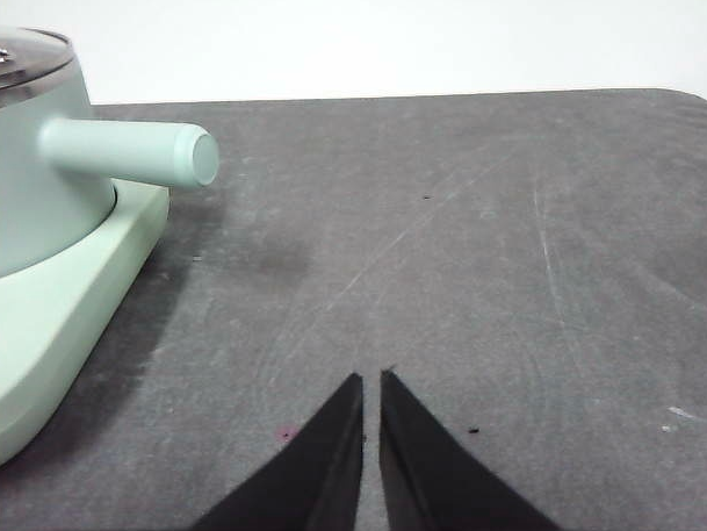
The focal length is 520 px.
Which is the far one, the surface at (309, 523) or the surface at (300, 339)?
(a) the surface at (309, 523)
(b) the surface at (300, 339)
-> b
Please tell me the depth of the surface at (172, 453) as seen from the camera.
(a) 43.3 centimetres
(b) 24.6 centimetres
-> b
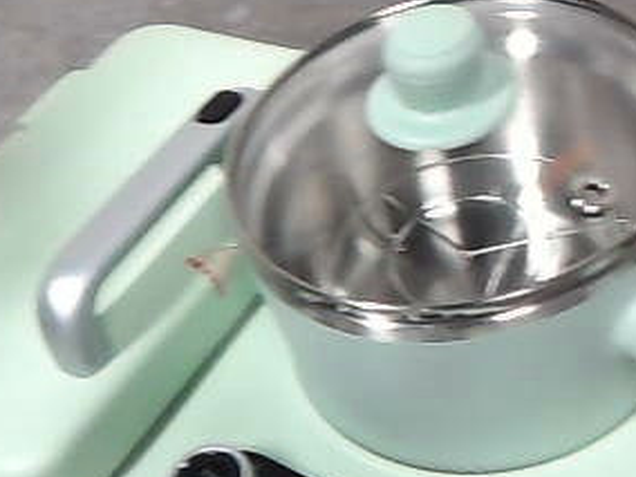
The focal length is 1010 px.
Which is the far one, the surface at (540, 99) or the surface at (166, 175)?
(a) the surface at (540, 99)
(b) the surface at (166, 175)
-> b
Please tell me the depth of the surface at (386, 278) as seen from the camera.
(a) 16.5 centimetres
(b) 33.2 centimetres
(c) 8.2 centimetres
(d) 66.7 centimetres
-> b
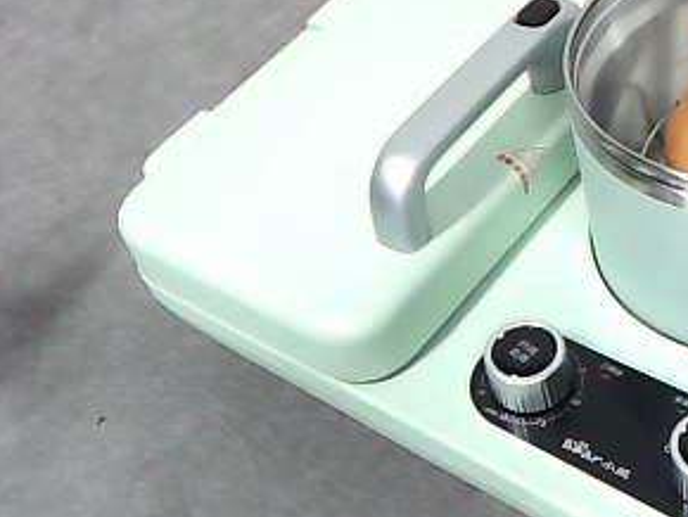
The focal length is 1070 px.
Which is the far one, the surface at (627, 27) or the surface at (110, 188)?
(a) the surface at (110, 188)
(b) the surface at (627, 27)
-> a
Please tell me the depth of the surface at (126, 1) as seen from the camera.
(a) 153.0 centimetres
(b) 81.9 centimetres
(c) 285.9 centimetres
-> b
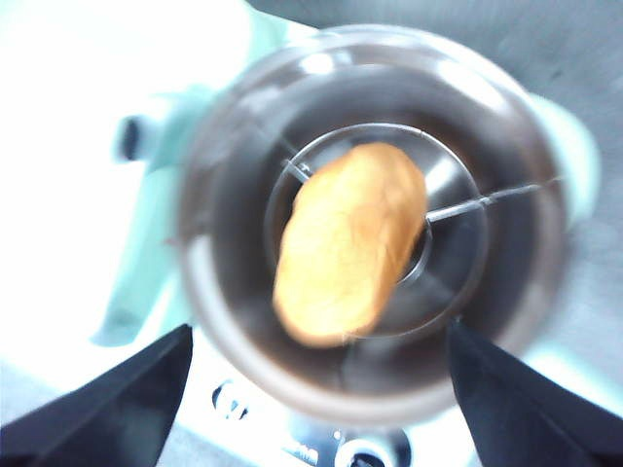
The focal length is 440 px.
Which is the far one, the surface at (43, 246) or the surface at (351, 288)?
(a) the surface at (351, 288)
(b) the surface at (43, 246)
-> b
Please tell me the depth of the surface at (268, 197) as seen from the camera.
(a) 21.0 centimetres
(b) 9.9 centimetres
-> a
